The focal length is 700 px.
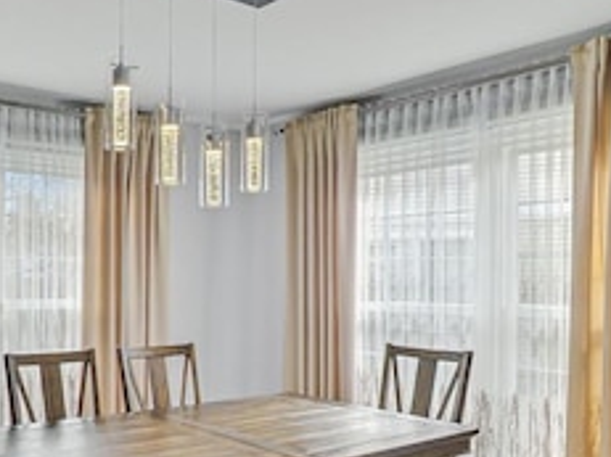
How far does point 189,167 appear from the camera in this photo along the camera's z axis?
5.05 meters

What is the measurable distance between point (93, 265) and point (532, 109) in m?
2.38

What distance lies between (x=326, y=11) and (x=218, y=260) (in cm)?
229

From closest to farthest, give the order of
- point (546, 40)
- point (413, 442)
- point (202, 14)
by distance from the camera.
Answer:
1. point (413, 442)
2. point (202, 14)
3. point (546, 40)

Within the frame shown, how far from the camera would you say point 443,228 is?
3.94 meters

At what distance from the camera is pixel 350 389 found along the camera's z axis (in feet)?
13.5

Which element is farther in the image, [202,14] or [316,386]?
[316,386]

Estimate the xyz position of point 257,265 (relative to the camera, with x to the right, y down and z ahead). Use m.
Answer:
(-0.36, 0.27, 4.85)

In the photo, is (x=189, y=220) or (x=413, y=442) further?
(x=189, y=220)

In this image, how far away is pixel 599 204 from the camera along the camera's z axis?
3.42 meters

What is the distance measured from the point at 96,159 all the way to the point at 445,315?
2.14 metres

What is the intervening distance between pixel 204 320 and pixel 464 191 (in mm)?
1897

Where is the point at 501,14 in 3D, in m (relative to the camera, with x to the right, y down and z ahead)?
(0.72, -0.83, 3.17)

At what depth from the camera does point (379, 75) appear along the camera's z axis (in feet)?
12.9

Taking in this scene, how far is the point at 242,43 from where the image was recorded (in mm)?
3276

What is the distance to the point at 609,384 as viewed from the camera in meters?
3.24

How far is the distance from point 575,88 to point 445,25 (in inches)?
26.1

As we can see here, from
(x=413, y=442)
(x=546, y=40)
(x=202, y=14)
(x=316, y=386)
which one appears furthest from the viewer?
(x=316, y=386)

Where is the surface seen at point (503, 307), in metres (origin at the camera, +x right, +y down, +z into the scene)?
(0.90, 0.41, 3.69)

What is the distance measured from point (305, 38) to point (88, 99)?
1.48m

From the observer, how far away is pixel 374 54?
357cm

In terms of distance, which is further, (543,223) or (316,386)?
(316,386)

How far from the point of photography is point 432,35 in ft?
11.1
